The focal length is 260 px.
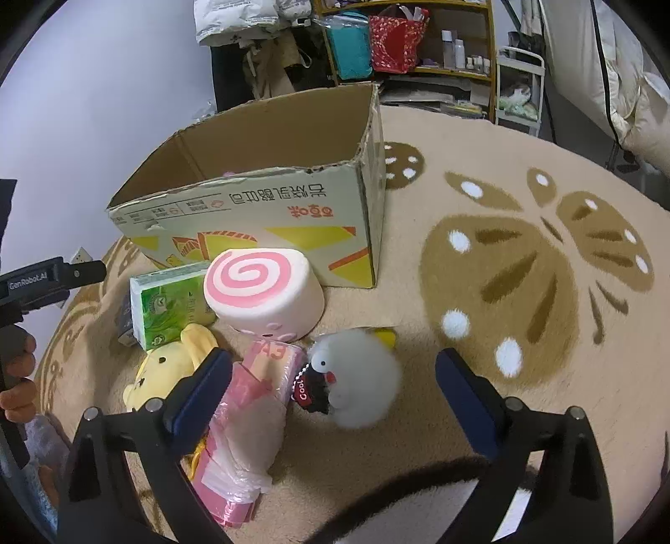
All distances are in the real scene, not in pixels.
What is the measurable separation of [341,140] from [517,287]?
213 mm

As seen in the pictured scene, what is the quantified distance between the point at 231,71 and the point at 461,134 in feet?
3.355

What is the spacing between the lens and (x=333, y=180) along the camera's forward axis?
11.7 cm

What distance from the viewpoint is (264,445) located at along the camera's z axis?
0.126 meters

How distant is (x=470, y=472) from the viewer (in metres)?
0.106

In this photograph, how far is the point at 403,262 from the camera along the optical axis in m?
0.205

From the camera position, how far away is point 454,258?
0.196m

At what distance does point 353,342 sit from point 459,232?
5.79 inches

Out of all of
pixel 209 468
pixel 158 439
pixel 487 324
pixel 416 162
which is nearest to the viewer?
pixel 158 439

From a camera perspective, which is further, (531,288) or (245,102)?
(245,102)

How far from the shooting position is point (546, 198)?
0.216 meters

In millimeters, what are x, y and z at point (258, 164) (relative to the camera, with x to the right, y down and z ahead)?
(-90, -135, 278)

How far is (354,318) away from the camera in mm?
187

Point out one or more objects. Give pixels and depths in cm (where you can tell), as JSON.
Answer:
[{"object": "pink wrapped roll", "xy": [247, 419], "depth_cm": 13.5}, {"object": "green tissue pack", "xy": [168, 306], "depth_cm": 15.5}, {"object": "yellow bear plush", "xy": [168, 368], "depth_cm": 14.4}, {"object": "cardboard box", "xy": [293, 218], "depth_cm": 14.4}, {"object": "fluffy grey bird toy", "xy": [356, 377], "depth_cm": 12.9}, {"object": "cluttered shelf", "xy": [419, 50]}]

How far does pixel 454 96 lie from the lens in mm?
818

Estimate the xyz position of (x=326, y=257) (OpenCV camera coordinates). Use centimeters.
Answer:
(-0.5, -1.4, 17.2)

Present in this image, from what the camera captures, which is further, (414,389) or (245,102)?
(245,102)

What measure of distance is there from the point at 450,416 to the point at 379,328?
0.249 feet
